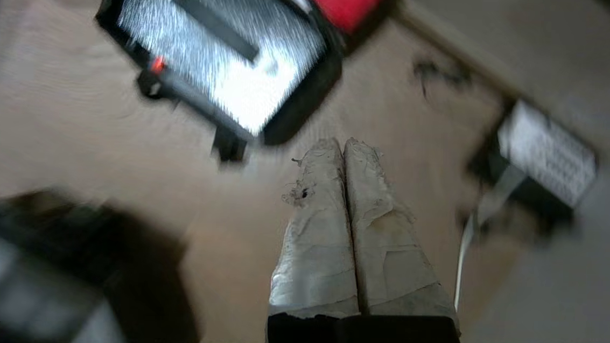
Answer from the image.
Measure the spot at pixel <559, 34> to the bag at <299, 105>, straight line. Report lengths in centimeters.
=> 34.5 centimeters
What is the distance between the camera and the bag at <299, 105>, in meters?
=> 0.513 meters
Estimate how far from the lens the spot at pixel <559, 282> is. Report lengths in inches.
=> 24.0 inches
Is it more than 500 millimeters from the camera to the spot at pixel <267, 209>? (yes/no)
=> yes
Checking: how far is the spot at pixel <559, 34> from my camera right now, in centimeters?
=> 42.0 centimeters
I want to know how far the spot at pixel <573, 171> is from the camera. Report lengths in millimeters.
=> 658 millimeters
